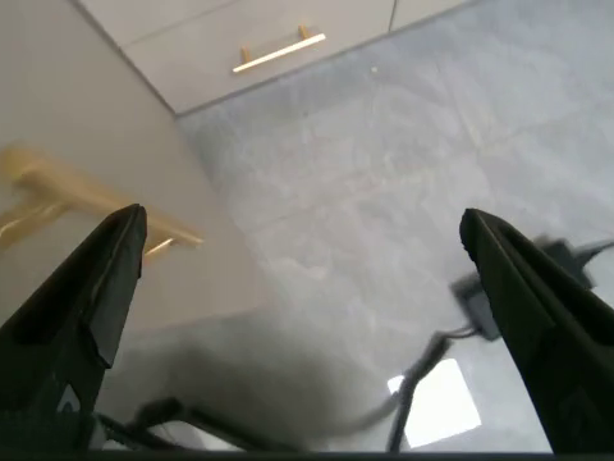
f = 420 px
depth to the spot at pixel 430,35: 32.7 in
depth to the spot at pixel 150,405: 29.9 in
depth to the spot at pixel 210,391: 29.7 in
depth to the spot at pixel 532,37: 32.0 in
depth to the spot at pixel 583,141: 30.1 in
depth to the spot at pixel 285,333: 29.9 in
